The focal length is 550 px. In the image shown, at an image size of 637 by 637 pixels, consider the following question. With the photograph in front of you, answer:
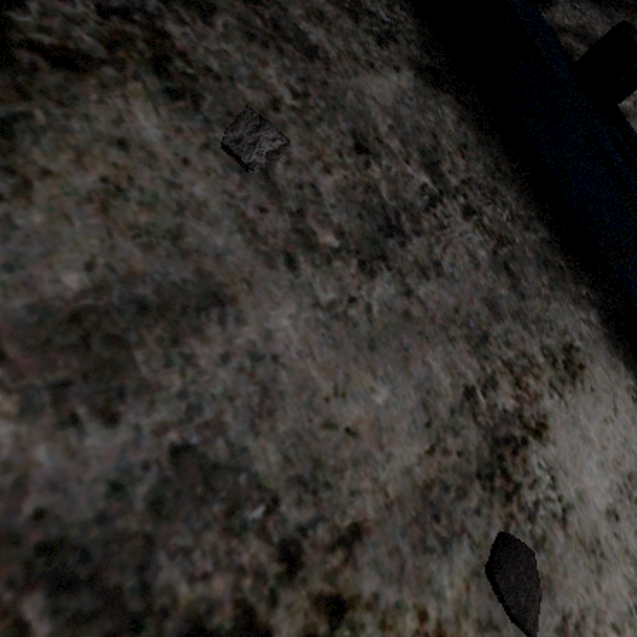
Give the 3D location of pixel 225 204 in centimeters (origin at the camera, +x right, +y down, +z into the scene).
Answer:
(-18, -22, 113)

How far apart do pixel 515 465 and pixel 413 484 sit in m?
0.33

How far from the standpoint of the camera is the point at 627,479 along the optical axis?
58.5 inches

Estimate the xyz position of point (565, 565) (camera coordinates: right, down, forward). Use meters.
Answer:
(0.58, 0.58, 1.21)

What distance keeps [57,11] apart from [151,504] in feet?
3.04

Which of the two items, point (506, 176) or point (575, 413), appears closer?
point (575, 413)

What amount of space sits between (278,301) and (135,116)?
438 mm

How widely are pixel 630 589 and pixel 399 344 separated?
2.86 ft

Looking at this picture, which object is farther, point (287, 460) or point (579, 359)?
point (579, 359)

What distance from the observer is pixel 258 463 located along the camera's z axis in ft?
3.04

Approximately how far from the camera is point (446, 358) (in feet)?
4.23

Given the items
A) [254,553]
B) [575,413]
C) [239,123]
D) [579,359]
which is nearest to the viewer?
[254,553]

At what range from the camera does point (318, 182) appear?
131 centimetres

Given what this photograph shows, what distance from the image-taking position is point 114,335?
90cm

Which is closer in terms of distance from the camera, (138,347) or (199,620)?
(199,620)

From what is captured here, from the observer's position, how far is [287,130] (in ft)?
4.35

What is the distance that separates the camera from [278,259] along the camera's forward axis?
1.14 m

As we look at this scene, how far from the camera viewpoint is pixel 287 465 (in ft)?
3.13

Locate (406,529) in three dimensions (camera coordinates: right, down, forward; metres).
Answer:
(0.17, 0.41, 1.02)

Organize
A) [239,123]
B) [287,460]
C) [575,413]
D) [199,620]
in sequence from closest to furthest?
[199,620] < [287,460] < [239,123] < [575,413]

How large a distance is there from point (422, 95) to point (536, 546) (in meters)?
1.33

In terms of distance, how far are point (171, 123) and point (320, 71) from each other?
0.52m

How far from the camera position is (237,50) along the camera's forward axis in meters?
1.35
